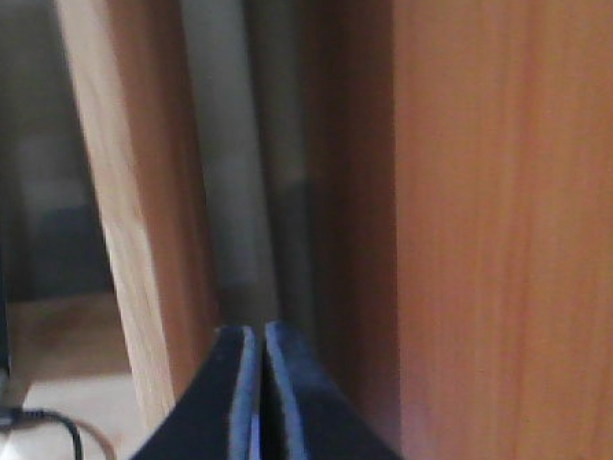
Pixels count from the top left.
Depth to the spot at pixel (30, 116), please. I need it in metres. 0.565 m.
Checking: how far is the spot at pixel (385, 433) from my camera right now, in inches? 19.4 in.
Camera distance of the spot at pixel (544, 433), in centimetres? 26.5 cm.
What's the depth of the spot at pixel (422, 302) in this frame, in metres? 0.361 m.
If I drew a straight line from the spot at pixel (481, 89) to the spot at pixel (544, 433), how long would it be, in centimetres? 13.2 cm.
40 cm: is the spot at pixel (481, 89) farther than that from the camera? No.
